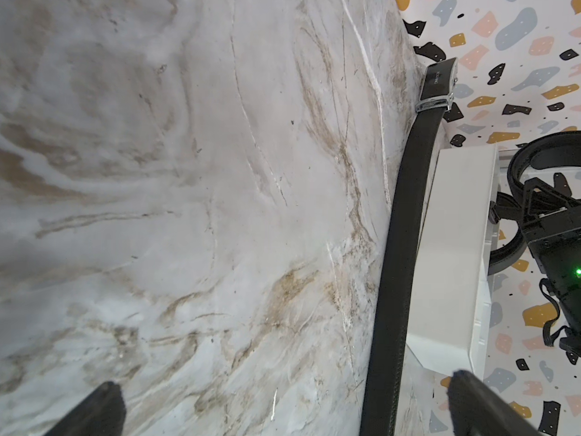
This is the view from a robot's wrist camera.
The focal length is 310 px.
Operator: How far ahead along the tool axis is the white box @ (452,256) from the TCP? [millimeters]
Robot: approx. 286 mm
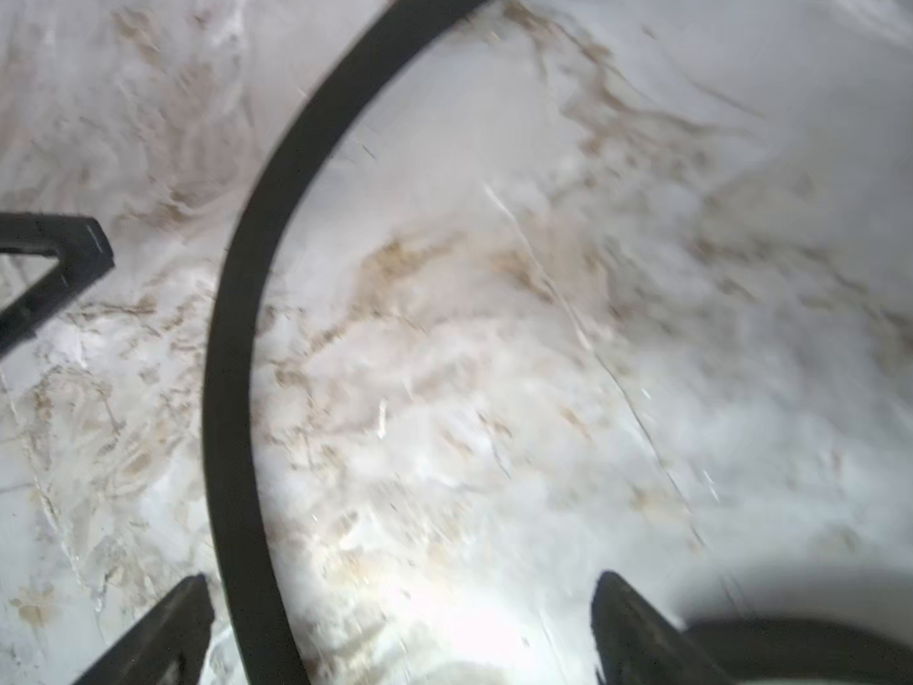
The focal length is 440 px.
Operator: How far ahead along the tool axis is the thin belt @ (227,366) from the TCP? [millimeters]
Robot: approx. 156 mm
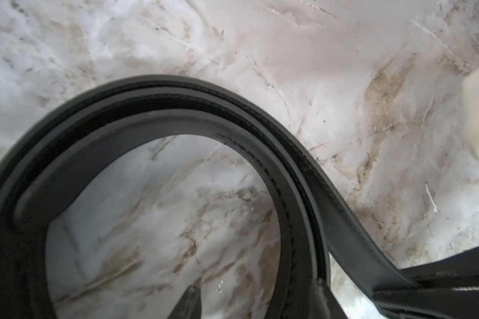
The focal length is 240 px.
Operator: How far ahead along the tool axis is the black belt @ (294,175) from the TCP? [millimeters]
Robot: approx. 27 mm
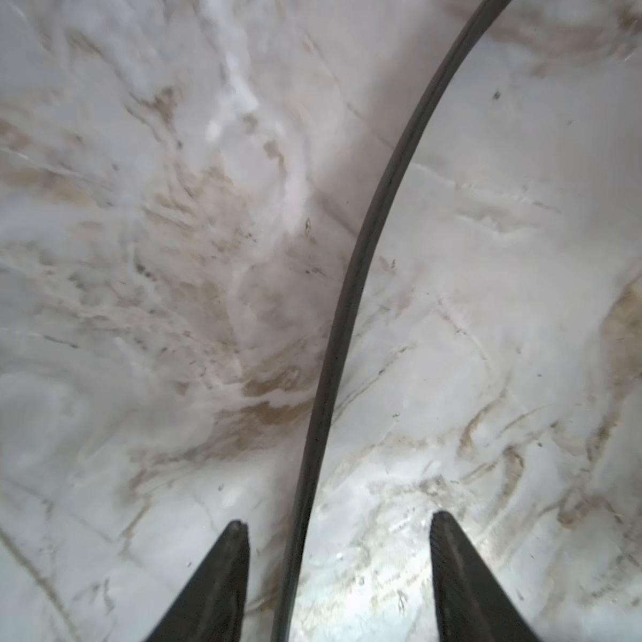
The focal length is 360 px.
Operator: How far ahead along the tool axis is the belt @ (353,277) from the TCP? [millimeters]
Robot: approx. 70 mm
